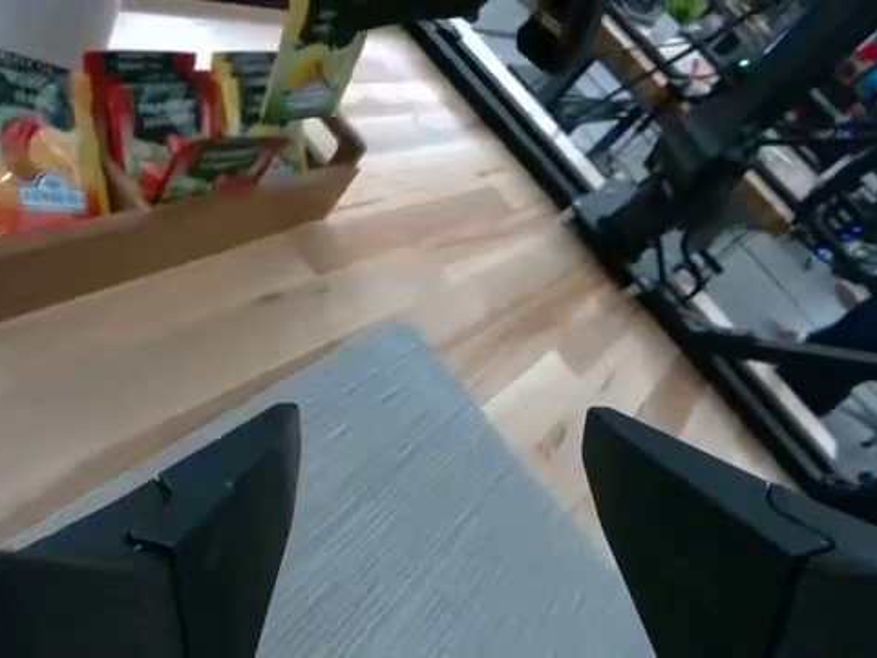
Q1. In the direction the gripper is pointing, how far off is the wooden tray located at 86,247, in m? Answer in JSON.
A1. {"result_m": 0.162}

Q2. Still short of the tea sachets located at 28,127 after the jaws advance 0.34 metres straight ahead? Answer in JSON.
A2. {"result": false}

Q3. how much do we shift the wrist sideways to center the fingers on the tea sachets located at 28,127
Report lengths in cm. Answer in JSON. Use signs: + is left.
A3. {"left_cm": 16.5}

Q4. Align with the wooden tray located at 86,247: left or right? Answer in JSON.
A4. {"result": "left"}

